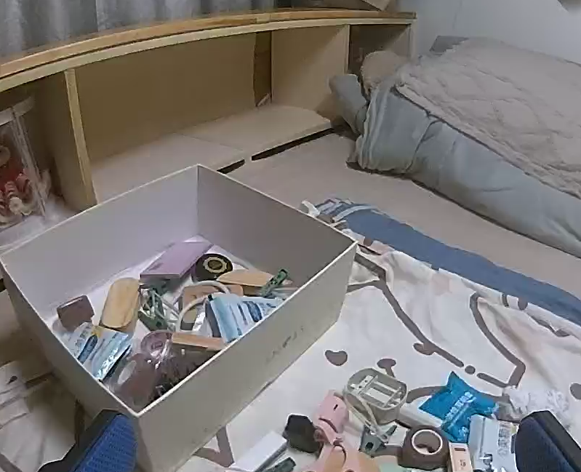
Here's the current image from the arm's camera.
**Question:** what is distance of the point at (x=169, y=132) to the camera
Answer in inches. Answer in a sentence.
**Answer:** From the lens, the point at (x=169, y=132) is about 40.9in away.

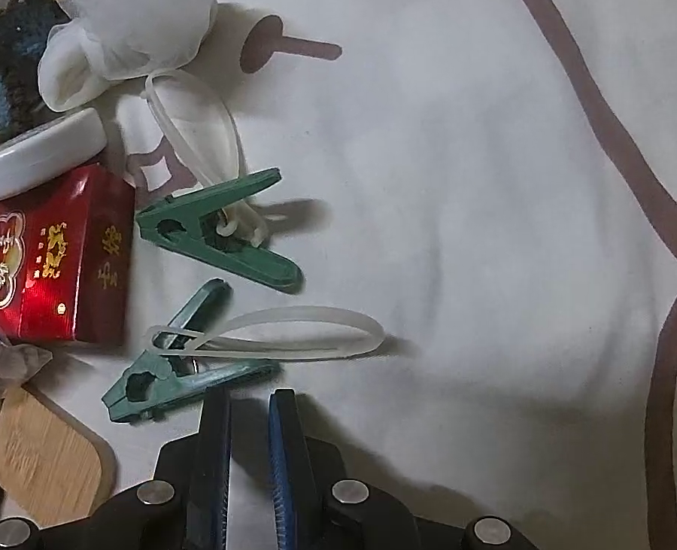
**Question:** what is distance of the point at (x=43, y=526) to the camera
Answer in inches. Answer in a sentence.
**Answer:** From the lens, the point at (x=43, y=526) is about 4.7in away.

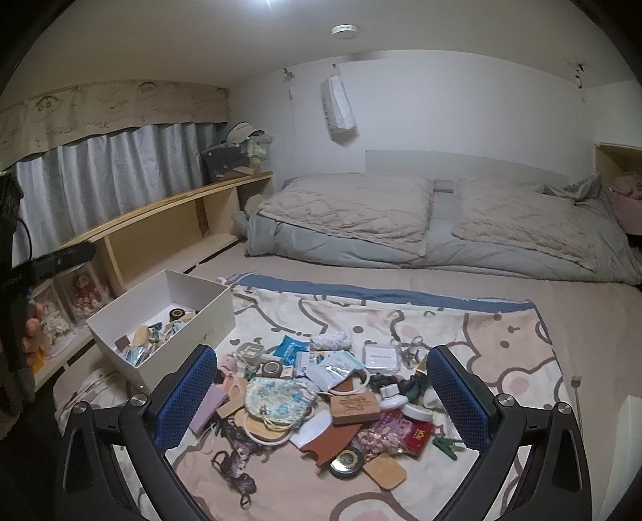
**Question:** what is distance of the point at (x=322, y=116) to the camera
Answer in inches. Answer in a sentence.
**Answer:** From the lens, the point at (x=322, y=116) is about 43.8in away.

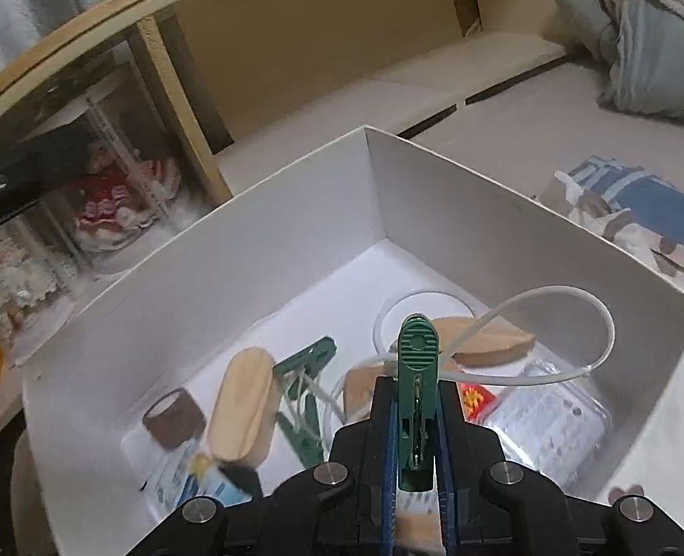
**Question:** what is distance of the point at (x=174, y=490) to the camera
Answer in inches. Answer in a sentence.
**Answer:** From the lens, the point at (x=174, y=490) is about 9.8in away.

